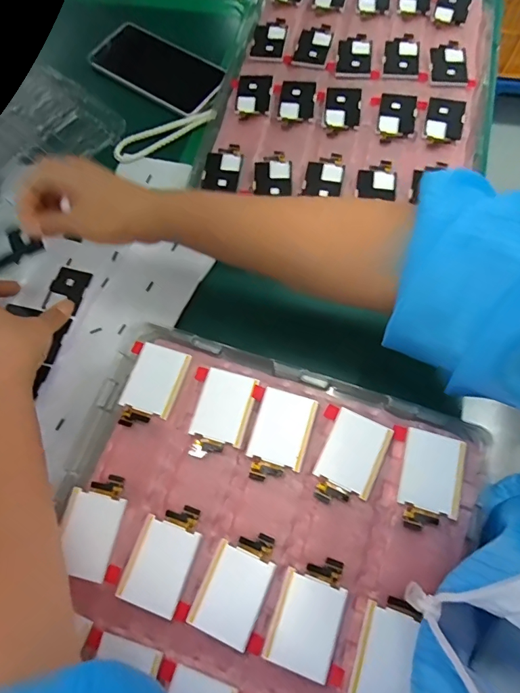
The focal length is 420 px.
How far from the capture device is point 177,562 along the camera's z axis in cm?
24.5

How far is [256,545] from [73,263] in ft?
1.024

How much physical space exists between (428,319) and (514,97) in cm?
132.7

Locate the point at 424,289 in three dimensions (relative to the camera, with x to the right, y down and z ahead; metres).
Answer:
(0.098, -0.034, 0.252)

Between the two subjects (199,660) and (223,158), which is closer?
(199,660)

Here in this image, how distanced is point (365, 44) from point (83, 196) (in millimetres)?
318

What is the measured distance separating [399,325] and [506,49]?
1.232 meters

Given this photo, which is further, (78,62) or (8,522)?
(78,62)

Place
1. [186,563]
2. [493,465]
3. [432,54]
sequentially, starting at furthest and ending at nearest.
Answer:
[493,465] → [432,54] → [186,563]

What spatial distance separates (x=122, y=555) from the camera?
0.253 m

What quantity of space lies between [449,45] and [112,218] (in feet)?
1.207

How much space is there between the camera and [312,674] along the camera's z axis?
224 mm

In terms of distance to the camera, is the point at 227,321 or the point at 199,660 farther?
the point at 227,321

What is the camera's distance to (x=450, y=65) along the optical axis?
403mm

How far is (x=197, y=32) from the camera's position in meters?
0.506

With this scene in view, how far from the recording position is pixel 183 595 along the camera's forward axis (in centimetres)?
24.2

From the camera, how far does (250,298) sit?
402mm

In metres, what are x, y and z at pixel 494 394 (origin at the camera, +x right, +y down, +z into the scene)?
(0.138, 0.028, 0.249)

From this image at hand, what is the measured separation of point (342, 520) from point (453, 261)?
162 millimetres

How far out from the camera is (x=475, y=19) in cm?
42.1

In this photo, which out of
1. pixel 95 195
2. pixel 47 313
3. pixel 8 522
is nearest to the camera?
pixel 8 522

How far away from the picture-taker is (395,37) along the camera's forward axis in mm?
421

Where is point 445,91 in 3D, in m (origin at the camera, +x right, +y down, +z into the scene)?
(0.174, -0.238, 0.395)
